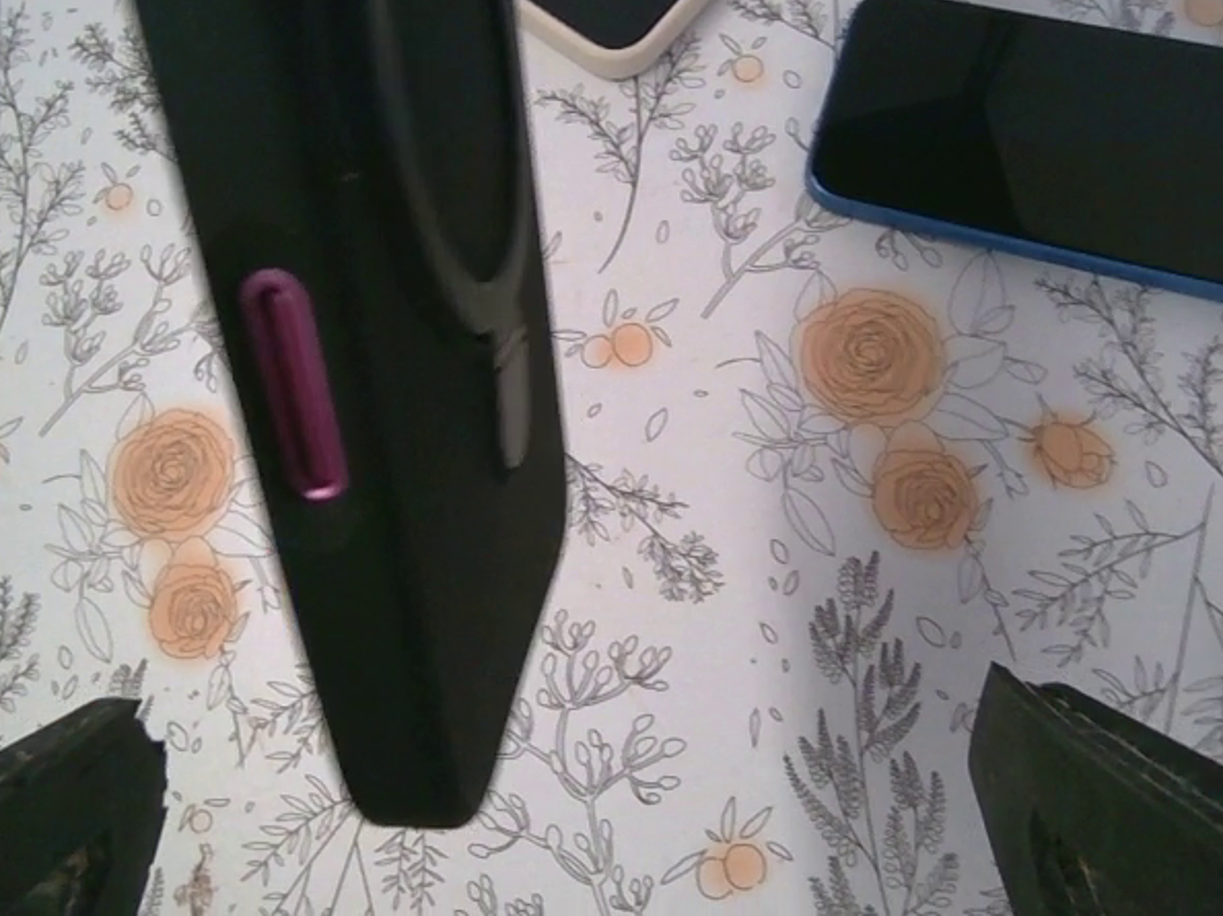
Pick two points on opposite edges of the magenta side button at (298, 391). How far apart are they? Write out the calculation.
True size ≈ 1.9 cm
Edges: (265, 267), (327, 500)
Size in the image = √((327 − 265)² + (500 − 267)²) = 241 px
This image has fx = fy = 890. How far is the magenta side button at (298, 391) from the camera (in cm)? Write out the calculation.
Distance from the camera = focal length × true size ÷ size in the image = 890 × 1.9 ÷ 241 = 7.0 cm
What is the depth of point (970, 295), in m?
0.242
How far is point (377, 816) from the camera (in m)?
0.086
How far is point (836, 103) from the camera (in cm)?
25.2
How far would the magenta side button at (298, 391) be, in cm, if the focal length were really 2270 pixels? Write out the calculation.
Distance from the camera = focal length × true size ÷ size in the image = 2270 × 1.9 ÷ 241 = 17.9 cm
